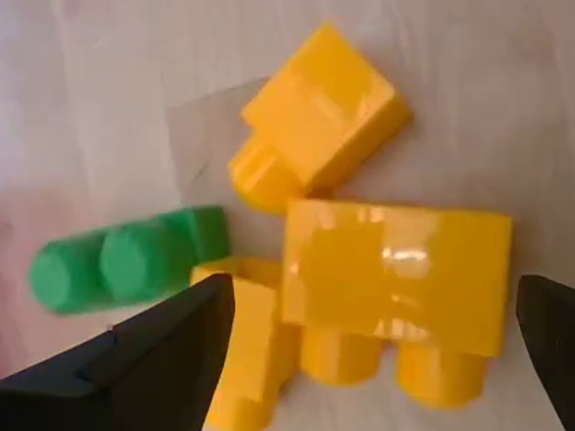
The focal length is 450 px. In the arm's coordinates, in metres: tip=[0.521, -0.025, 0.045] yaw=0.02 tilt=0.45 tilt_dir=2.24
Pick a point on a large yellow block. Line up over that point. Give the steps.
Large yellow block: at (396, 277)
Spot straight below the gripper: (388, 292)
Error right in the image ≈ 0.002 m
Error up in the image ≈ 0.004 m
Image right, in the arm's axes = (cos(yaw), sin(yaw)) = (cos(0.02), sin(0.02)) = (1.000, 0.020)
Image up, in the arm's axes = (-sin(yaw), cos(yaw)) = (-0.020, 1.000)
Move = error right × image right + error up × image up = 0.002 × (1.000, 0.020) + 0.004 × (-0.020, 1.000) = (0.002, 0.004) m
Goal = tip + move = (0.521, -0.025) + (0.002, 0.004) = (0.523, -0.021) m
Length of the move = √(0.002² + 0.004²) = 0.004 m
Lined up already (within 0.02 m)? 0.004 < 0.02, so yes
